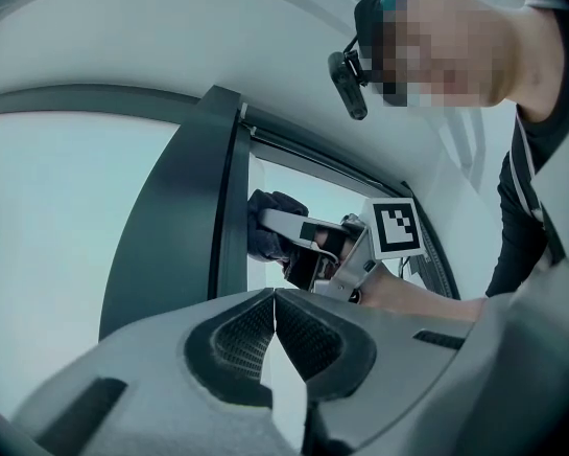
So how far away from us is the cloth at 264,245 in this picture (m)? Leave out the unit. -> 0.181
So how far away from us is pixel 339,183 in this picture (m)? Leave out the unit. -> 0.534
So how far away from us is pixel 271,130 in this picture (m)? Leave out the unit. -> 0.306
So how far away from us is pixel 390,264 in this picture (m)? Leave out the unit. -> 0.569
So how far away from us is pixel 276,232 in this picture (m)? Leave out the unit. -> 0.185
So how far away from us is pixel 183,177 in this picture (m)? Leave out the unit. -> 0.141
